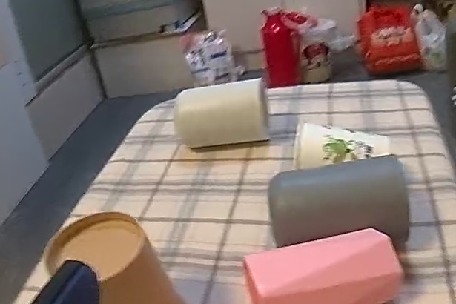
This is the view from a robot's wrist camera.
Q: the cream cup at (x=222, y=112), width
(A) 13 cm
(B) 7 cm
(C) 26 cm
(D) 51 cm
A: B
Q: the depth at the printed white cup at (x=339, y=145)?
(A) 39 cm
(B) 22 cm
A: A
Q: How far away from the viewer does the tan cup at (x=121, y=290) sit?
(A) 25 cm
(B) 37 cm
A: A
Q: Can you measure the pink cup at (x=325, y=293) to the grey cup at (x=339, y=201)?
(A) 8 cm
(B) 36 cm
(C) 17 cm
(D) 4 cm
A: A
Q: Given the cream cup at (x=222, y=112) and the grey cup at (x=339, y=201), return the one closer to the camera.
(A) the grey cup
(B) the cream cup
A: A
